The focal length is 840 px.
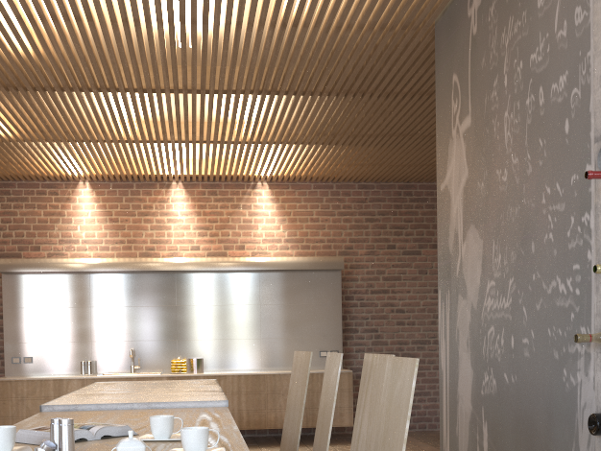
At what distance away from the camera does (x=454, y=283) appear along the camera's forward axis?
5.21 m

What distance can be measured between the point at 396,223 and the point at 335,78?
4.56 meters

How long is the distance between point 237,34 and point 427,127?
3037 mm

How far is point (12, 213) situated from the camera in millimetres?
10529

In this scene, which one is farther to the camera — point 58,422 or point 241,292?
point 241,292

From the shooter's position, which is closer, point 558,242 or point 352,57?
point 558,242

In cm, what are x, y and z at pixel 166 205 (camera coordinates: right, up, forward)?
(-168, 23, 1078)

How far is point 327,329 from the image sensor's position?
10392 millimetres

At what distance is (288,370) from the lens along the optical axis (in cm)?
995

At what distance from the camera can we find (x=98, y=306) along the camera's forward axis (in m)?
10.1

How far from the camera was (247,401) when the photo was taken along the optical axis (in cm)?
951

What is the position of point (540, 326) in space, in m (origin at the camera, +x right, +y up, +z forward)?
(1.12, -0.47, 3.90)

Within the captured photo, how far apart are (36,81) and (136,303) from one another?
13.1 ft

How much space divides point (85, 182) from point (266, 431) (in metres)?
3.85

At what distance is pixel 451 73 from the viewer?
5.39m

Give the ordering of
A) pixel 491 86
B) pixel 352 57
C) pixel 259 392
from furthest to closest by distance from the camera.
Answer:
pixel 259 392 → pixel 352 57 → pixel 491 86

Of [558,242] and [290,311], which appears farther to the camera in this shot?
[290,311]

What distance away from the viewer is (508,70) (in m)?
4.44

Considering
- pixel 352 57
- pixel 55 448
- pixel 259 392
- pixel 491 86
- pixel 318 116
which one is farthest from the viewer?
pixel 259 392

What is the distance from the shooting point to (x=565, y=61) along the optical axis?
12.4 feet

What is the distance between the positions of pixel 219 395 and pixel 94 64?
2782 millimetres

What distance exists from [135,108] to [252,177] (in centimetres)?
324

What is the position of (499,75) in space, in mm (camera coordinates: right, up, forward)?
(1030, 760, 4557)
